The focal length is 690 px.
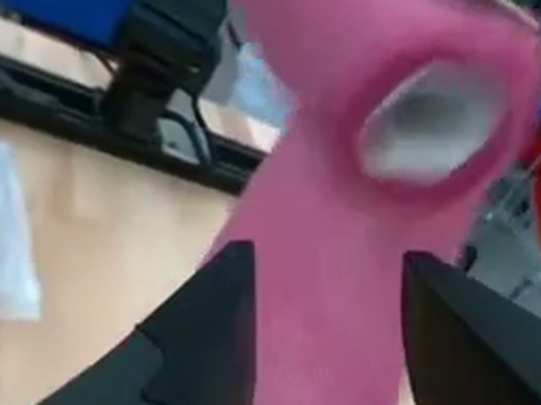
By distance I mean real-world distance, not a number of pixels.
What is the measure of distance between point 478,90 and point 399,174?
0.065ft

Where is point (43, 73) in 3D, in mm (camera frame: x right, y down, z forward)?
(-203, -116, 607)

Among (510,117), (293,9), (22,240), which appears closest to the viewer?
(510,117)

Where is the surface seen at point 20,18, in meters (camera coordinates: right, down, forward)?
(-0.687, -0.507, 1.850)

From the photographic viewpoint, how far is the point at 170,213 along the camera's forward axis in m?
0.583

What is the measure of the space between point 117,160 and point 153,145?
0.035m

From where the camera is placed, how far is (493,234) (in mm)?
3393

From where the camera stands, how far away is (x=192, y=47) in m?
0.551

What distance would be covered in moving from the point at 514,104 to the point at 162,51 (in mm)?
469

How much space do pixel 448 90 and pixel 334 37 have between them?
0.074 ft

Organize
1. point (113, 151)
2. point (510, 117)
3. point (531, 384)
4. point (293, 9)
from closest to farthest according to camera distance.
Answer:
1. point (531, 384)
2. point (510, 117)
3. point (293, 9)
4. point (113, 151)

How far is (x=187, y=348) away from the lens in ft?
0.232

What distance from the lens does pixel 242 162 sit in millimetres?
692

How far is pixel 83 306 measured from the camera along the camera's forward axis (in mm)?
449

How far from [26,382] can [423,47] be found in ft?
1.116

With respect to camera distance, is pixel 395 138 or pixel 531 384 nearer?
pixel 531 384

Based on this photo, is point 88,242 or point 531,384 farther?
point 88,242

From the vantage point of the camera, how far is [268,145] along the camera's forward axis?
776mm

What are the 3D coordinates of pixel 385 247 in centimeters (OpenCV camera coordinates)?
(2.2, 0.9, 13.6)

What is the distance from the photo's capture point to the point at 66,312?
0.438 m

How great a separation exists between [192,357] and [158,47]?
510mm

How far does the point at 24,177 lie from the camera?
514 mm

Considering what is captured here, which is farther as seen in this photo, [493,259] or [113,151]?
[493,259]
